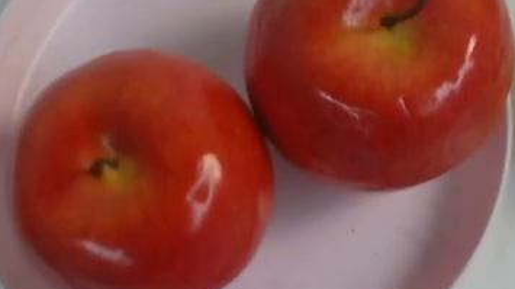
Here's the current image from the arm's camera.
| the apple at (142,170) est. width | 7.3cm |
